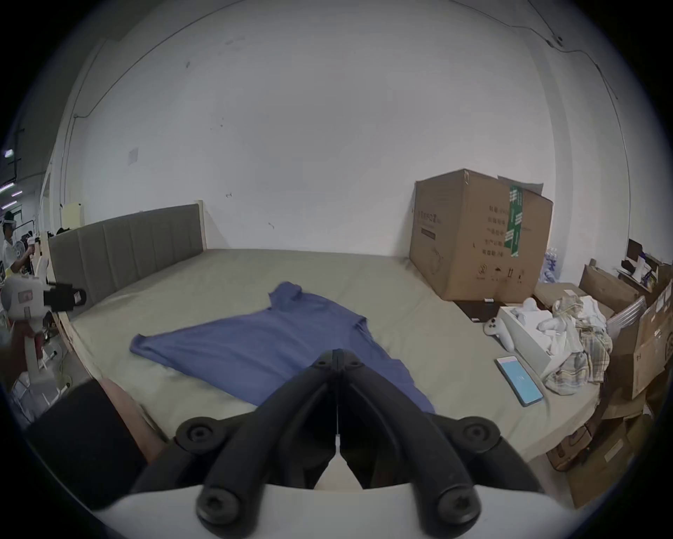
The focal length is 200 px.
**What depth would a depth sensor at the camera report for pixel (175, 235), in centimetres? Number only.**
99.7

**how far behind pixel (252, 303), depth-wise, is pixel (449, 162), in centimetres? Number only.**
40.9

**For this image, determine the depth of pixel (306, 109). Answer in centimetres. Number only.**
99.8

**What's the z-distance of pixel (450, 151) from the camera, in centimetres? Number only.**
100.5

